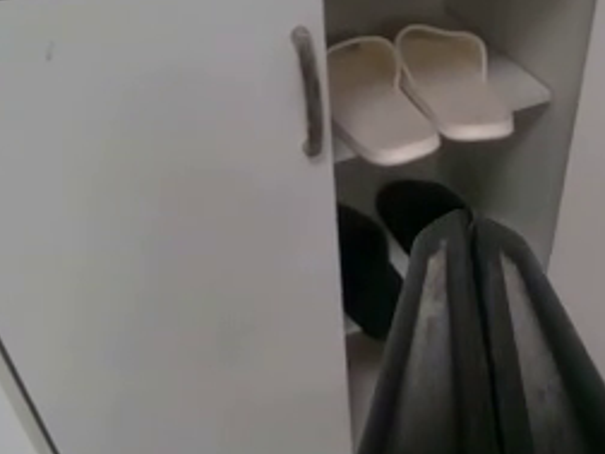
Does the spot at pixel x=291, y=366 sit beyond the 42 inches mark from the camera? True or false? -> false
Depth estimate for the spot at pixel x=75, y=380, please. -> about 22.5 inches
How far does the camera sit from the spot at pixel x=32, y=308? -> about 20.6 inches
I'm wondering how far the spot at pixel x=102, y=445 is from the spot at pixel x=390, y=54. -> about 15.8 inches
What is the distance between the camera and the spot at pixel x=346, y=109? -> about 25.6 inches
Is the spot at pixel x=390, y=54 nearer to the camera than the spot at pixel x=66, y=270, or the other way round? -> the spot at pixel x=66, y=270
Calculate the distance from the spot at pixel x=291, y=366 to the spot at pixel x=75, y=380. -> about 7.0 inches
